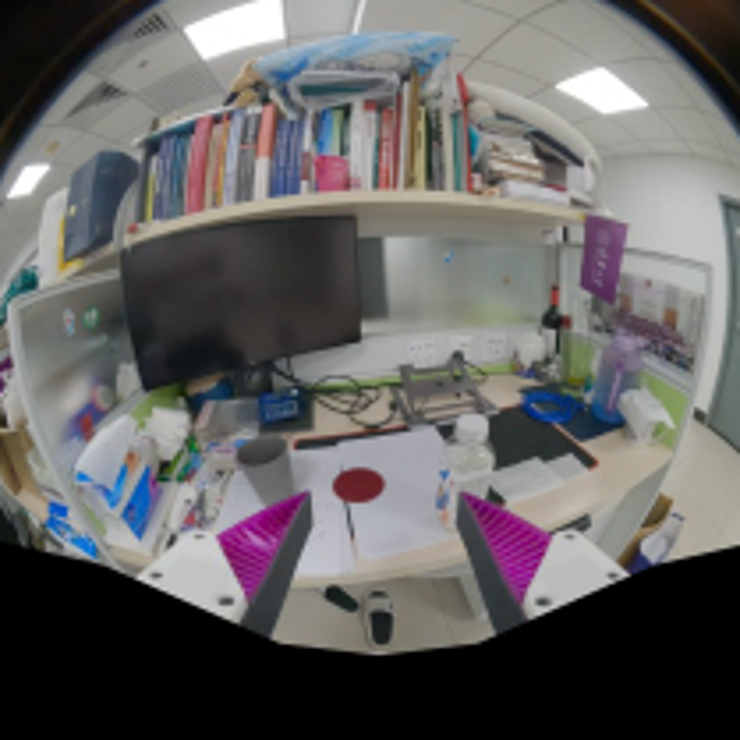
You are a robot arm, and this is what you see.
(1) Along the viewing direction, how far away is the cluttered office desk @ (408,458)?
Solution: 578 mm
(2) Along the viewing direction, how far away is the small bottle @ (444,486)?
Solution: 373 mm
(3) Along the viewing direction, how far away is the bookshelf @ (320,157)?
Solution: 472 mm
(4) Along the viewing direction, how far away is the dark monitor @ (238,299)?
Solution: 627 mm
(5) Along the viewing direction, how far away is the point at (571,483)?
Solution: 441 mm
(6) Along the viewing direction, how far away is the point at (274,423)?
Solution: 730 mm
